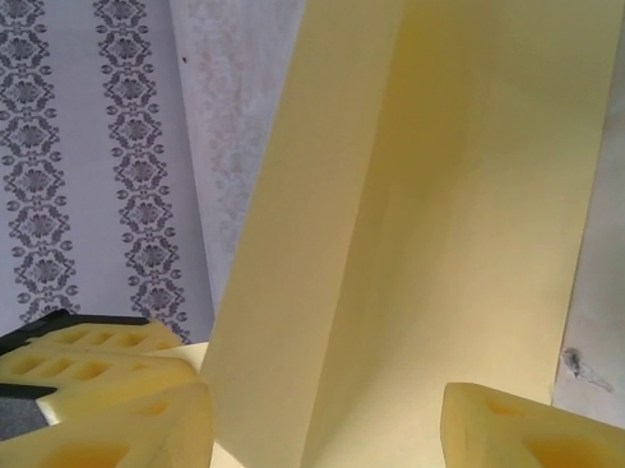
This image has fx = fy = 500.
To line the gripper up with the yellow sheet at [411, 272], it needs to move 2.7 cm right.
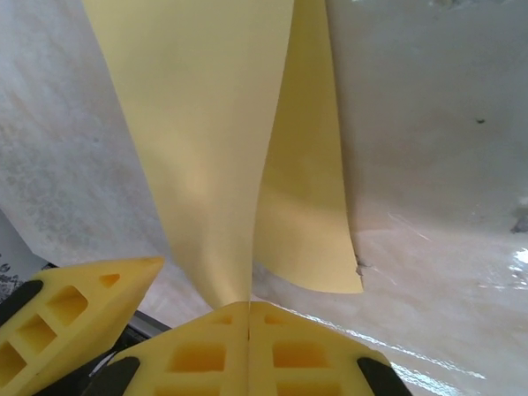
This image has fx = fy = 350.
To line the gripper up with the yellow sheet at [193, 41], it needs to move 1.7 cm left.
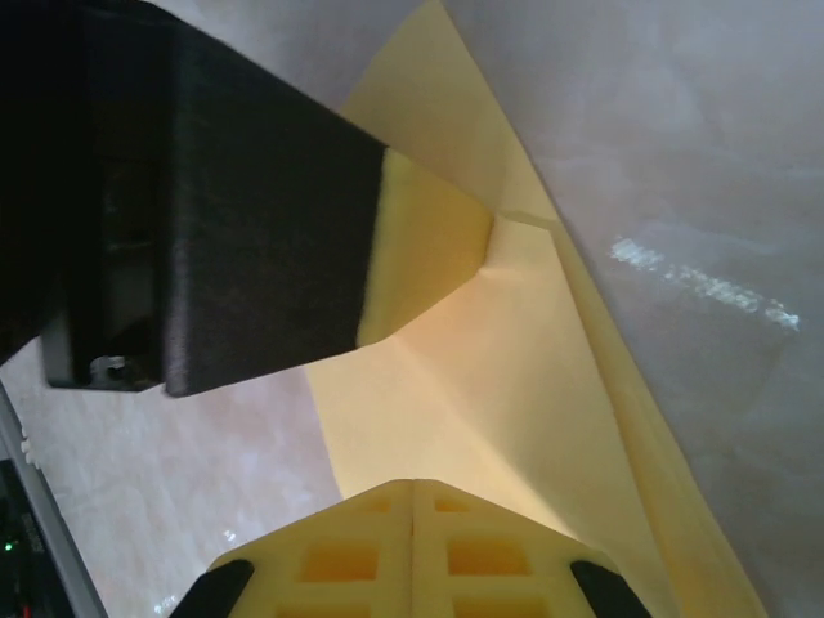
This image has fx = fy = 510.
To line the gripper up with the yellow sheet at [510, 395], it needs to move 2.2 cm right.
